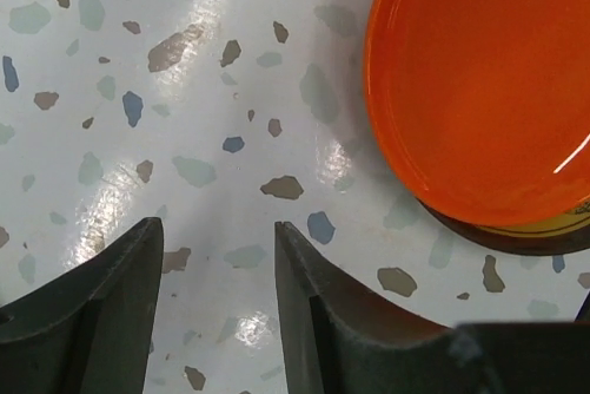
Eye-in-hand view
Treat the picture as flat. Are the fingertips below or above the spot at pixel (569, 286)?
above

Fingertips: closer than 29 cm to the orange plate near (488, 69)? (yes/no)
yes

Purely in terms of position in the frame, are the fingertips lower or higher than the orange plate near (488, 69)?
lower

